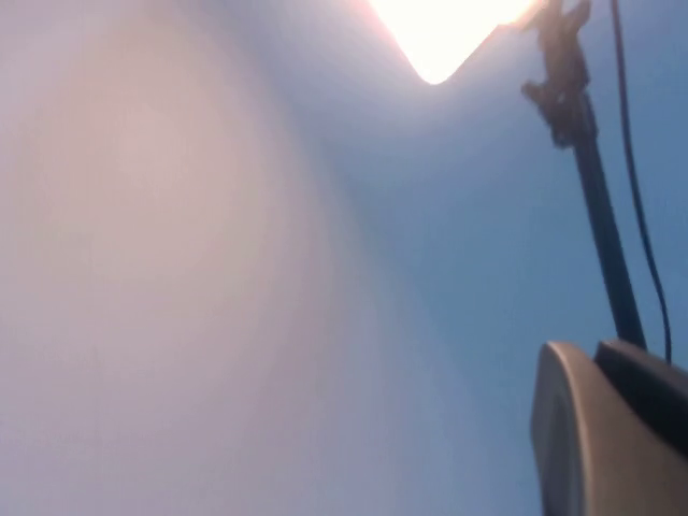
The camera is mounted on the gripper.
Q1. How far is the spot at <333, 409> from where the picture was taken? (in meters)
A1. 0.741m

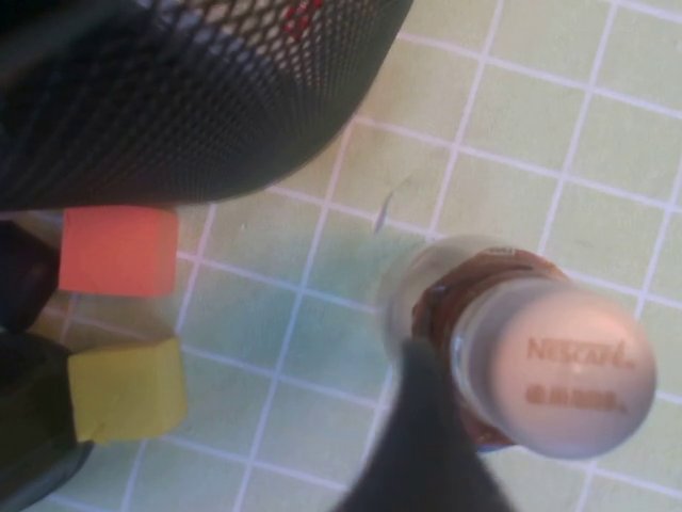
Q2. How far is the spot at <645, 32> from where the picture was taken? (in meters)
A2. 0.291m

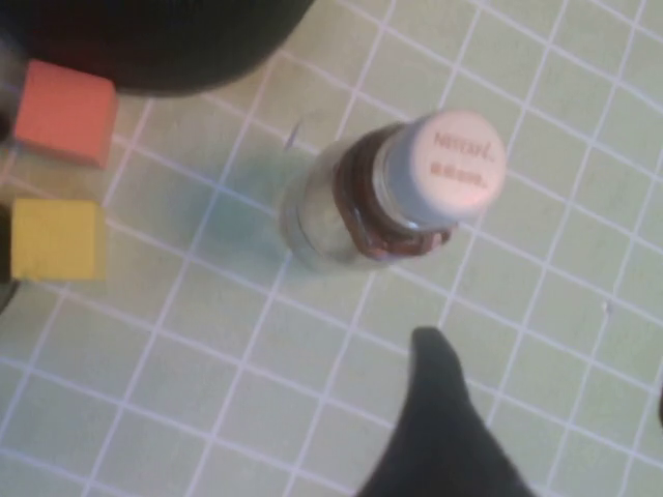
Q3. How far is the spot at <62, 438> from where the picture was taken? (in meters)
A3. 0.317m

